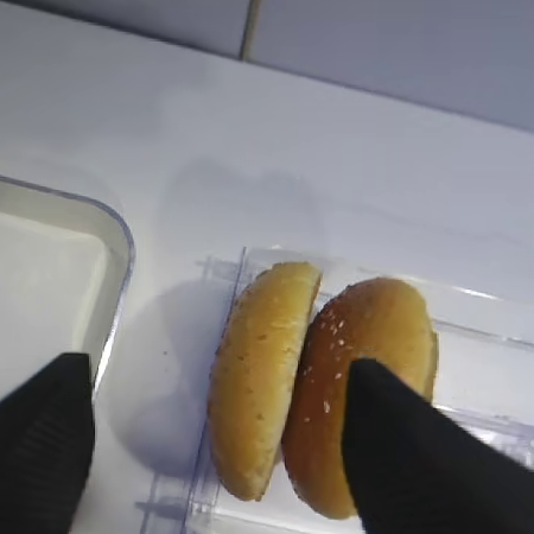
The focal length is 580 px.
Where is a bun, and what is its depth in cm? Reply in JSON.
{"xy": [254, 368], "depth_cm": 19.1}
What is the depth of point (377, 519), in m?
0.10
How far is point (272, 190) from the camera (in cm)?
31.9
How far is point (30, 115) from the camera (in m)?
0.32
